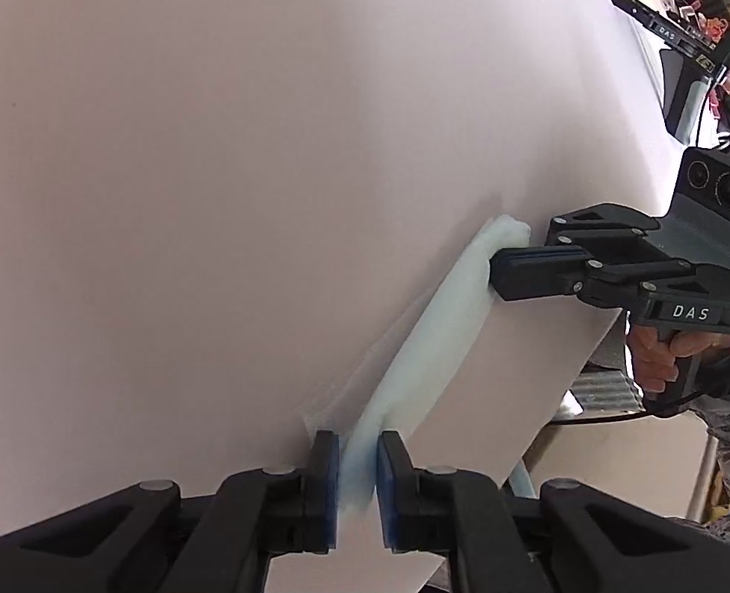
Estimate, in the real 3D scene, the distance from pixel (385,355) to pixel (157,320). -> 92 millimeters
Which is the closer of the two, pixel (247,278) or pixel (406,461)? -> pixel (406,461)
By how much does the camera's distance to pixel (376,363) exceed its distance to pixel (646,561)? -> 140 millimeters
